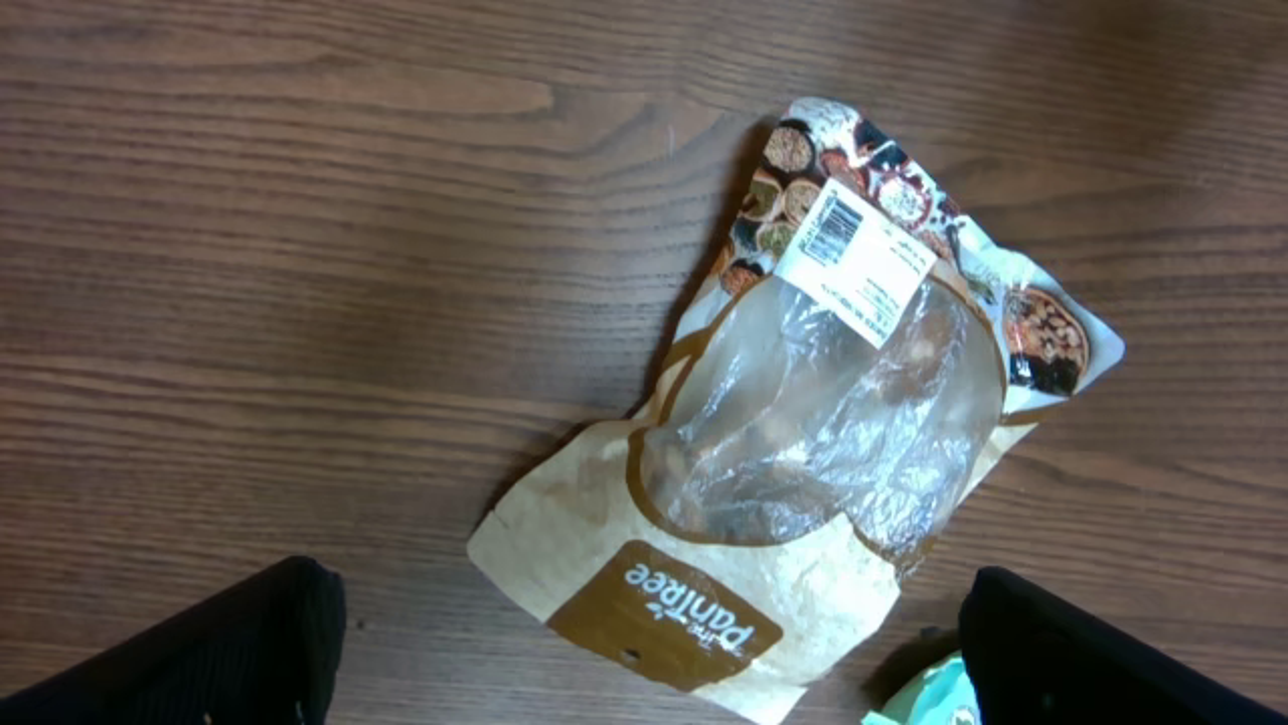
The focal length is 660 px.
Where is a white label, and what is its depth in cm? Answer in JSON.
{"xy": [856, 262], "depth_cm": 21.6}
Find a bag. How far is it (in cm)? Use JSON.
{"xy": [709, 540], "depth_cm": 22.1}
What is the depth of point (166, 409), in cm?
24.8
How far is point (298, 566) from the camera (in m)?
0.090
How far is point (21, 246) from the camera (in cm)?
23.8
